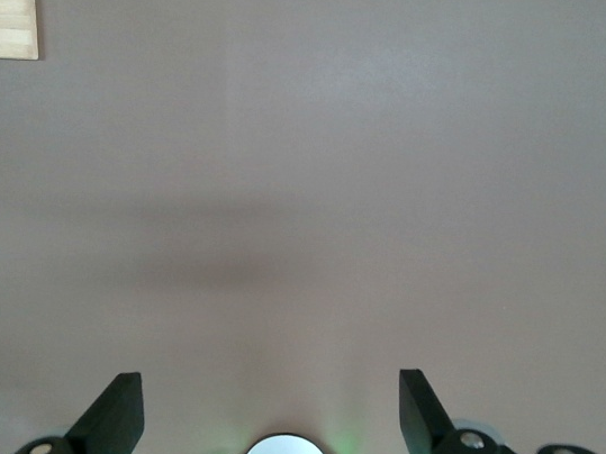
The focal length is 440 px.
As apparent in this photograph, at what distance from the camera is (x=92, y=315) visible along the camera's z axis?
26.78 inches

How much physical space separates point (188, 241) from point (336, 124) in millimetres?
279

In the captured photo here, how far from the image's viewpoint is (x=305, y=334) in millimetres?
686

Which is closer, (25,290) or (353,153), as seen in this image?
(353,153)

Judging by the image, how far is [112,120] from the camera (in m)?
0.613

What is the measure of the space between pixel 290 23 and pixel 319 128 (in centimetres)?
14.7

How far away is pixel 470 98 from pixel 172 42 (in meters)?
0.421

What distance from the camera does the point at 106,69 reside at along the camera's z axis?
59.8cm

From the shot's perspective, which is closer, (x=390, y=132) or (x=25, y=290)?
(x=390, y=132)

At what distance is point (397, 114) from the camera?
0.611 metres

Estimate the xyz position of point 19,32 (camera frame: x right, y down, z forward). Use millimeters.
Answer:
(-384, -265, 578)

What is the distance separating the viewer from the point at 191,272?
664mm

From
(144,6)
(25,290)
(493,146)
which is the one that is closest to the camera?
(144,6)

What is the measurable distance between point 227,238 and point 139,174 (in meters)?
0.158

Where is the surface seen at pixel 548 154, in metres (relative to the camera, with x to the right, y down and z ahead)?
(0.353, -0.105, 0.623)

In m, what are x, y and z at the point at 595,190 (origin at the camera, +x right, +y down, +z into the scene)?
(0.429, -0.054, 0.634)

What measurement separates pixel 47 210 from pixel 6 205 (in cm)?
6.3

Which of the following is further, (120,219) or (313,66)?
(120,219)

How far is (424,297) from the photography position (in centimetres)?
67.2

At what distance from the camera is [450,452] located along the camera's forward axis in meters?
0.106

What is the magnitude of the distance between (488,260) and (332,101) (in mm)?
333

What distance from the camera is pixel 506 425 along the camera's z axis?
0.721 metres

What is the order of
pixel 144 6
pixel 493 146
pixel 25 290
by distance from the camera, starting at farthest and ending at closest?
pixel 25 290, pixel 493 146, pixel 144 6
